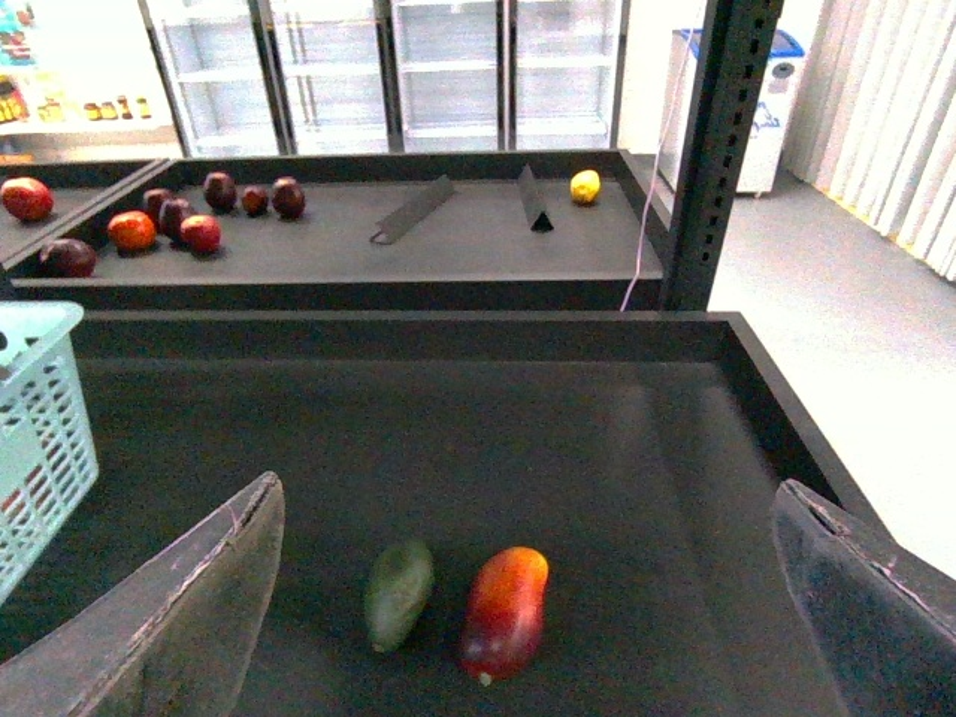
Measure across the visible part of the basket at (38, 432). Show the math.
Actual size ≈ 23.4 cm
Opposite edges: (49, 302), (49, 544)
Size in the image = 544 − 302 = 242 px
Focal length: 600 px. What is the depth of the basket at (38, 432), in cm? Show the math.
Distance from the camera = focal length × actual size ÷ size in the image = 600 × 23.4 ÷ 242 = 58.0 cm
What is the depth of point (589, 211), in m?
1.33
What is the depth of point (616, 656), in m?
0.48
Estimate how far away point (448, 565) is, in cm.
55.5
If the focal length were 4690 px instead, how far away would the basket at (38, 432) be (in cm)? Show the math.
Distance from the camera = focal length × actual size ÷ size in the image = 4690 × 23.4 ÷ 242 = 453.5 cm
